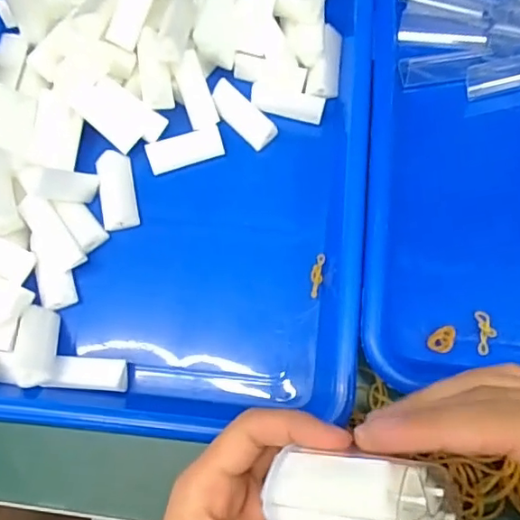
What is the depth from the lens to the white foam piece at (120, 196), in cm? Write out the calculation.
Edges: (110, 150), (123, 229)
Actual span across the view ~ 4.9 cm
Span in pixels = sqrt((123 - 110)**2 + (229 - 150)**2) = 80 px
Focal length ~ 560 px
Distance from the camera = focal length * actual span / span in pixels = 560 * 4.9 / 80 = 34.3 cm
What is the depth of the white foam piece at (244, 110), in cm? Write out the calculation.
Edges: (214, 88), (271, 141)
Actual span across the view ~ 4.9 cm
Span in pixels = sqrt((271 - 214)**2 + (141 - 88)**2) = 78 px
Distance from the camera = focal length * actual span / span in pixels = 560 * 4.9 / 78 = 35.2 cm
